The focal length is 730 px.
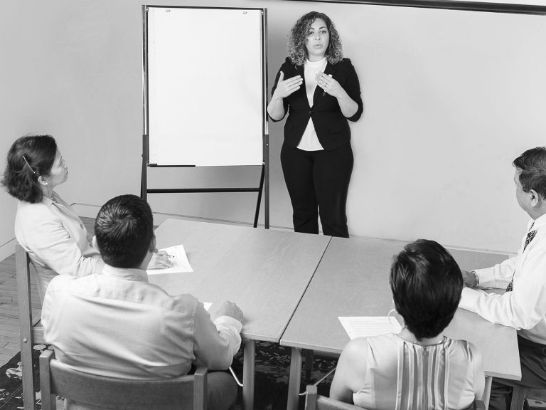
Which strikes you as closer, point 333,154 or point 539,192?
point 539,192

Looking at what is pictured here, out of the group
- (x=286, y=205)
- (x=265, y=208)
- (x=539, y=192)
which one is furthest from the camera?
(x=286, y=205)

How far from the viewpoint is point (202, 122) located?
434 cm

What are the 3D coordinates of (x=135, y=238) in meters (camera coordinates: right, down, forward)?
(-0.40, 0.10, 2.14)

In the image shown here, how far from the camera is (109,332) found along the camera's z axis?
2095 mm

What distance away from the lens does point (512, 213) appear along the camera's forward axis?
184 inches

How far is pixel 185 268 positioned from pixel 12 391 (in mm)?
1022

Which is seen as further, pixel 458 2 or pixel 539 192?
pixel 458 2

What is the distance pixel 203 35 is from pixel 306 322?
7.56 feet

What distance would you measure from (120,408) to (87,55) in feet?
11.6

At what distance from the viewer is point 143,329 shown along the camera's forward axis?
207 centimetres

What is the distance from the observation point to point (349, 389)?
79.5 inches

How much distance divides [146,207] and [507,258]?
5.20 ft

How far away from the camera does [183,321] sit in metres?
2.09

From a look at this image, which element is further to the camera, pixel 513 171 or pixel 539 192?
pixel 513 171

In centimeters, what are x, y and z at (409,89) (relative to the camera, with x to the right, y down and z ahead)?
(87, -74, 462)

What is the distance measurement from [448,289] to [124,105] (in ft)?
12.1

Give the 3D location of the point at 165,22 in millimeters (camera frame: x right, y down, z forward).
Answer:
(-621, -1054, 4257)

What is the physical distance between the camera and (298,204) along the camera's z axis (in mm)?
4458

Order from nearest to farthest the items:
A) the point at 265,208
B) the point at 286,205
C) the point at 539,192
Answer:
the point at 539,192
the point at 265,208
the point at 286,205

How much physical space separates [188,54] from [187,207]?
1336mm

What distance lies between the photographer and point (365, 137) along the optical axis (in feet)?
15.7

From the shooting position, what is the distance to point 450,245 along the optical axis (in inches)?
191
